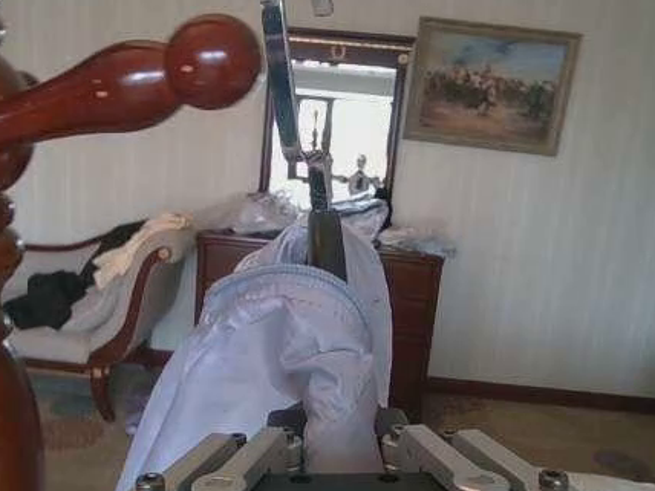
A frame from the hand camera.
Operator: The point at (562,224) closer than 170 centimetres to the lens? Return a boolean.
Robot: False
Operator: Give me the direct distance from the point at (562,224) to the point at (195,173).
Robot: 203 centimetres
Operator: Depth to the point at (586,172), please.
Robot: 331 centimetres
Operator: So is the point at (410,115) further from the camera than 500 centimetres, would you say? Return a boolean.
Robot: False
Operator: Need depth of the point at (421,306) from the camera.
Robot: 293 centimetres
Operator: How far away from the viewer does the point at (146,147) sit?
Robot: 329 centimetres
